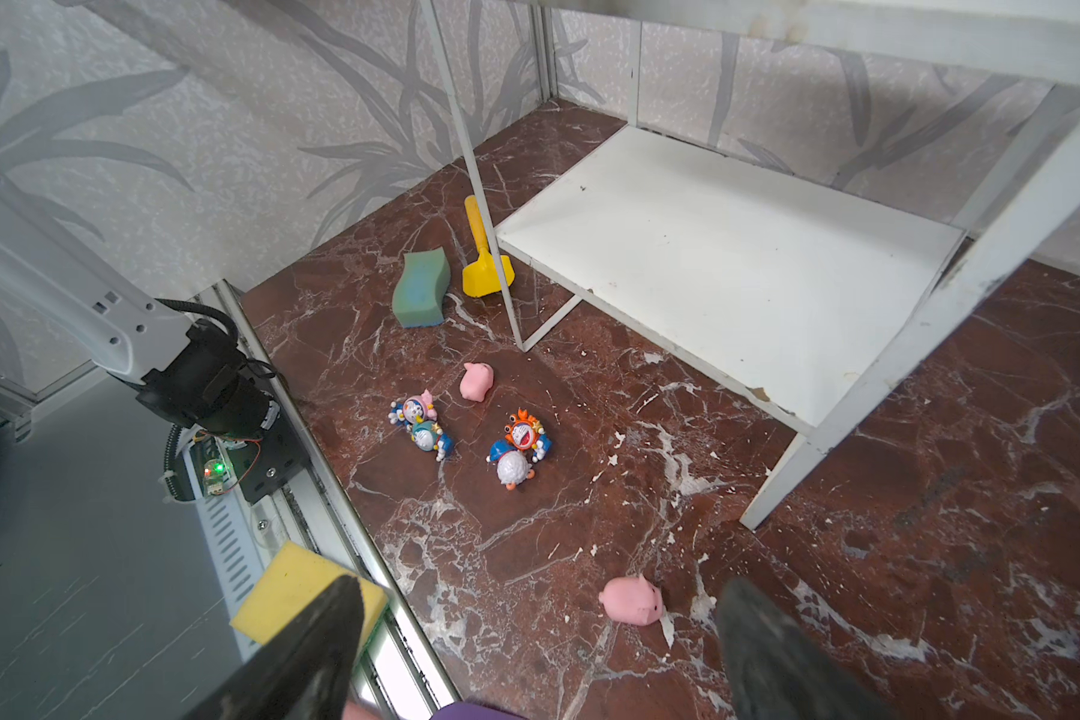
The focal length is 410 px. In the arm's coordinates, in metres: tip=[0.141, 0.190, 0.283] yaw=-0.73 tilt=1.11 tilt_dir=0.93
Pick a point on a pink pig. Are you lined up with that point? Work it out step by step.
Pink pig: pixel (630, 596)
Going straight down, the gripper lands at: (593, 656)
Error right in the image ≈ 0.033 m
Error up in the image ≈ 0.035 m
Image right, in the arm's axes = (cos(yaw), sin(yaw)) = (cos(-0.73), sin(-0.73)) = (0.745, -0.667)
Image up, in the arm's axes = (-sin(yaw), cos(yaw)) = (0.667, 0.745)
Move = error right · image right + error up · image up = 0.033 · (0.745, -0.667) + 0.035 · (0.667, 0.745) = (0.048, 0.004) m
Target = tip + move = (0.141, 0.190) + (0.048, 0.004) = (0.189, 0.194) m
Length of the move = √(0.048² + 0.004²) = 0.048 m
Lined up (within 0.02 m)? 0.048 ≥ 0.02, so no
